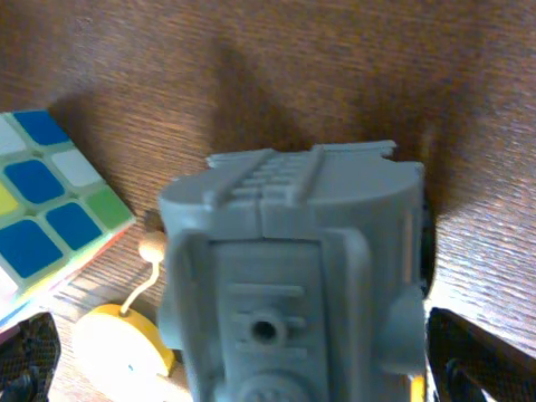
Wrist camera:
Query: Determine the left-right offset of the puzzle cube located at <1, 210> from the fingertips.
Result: Around 6.5cm to the left.
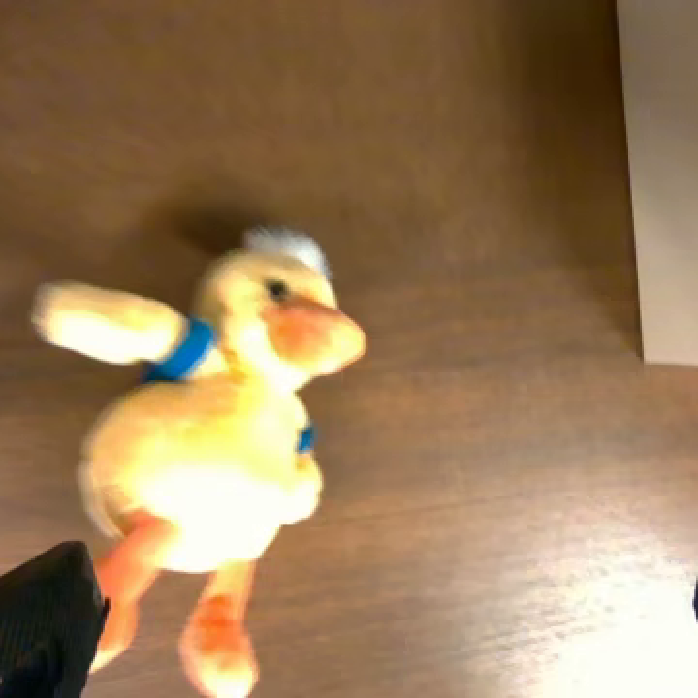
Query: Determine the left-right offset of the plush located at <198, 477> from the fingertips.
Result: Around 6.0cm to the left.
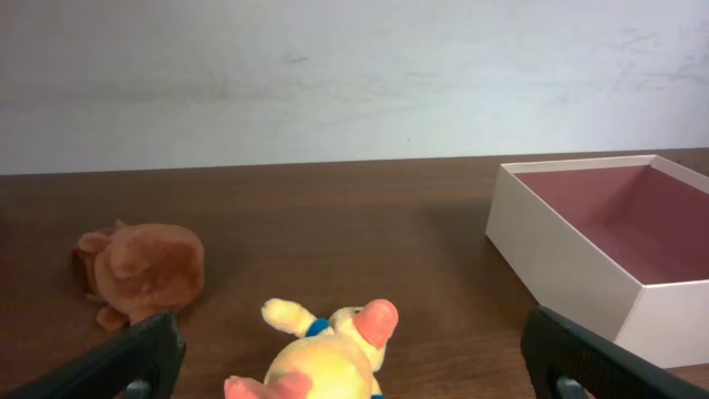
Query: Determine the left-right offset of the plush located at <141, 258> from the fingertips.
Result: Around 17.3cm to the left.
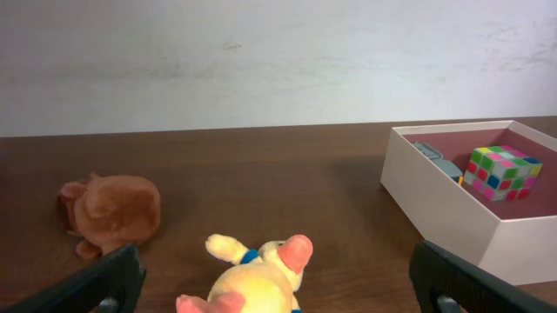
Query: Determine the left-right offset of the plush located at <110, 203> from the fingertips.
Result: Around 17.3cm to the left.
